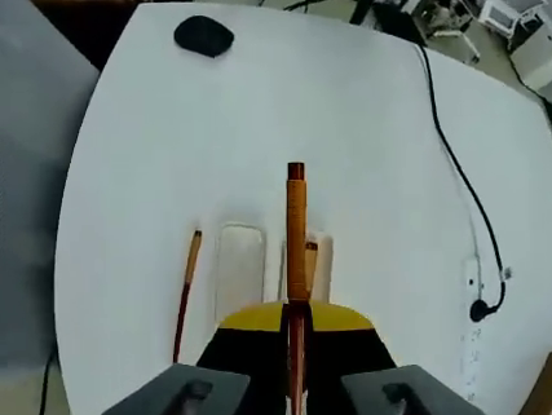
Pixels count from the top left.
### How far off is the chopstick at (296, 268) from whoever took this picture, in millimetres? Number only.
126

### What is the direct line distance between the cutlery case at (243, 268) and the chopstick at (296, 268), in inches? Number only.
7.2

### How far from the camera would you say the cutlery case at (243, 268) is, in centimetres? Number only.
29.7

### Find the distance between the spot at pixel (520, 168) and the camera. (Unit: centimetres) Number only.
43.8

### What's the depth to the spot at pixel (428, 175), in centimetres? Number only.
37.5

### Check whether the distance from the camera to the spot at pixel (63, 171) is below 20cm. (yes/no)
No.

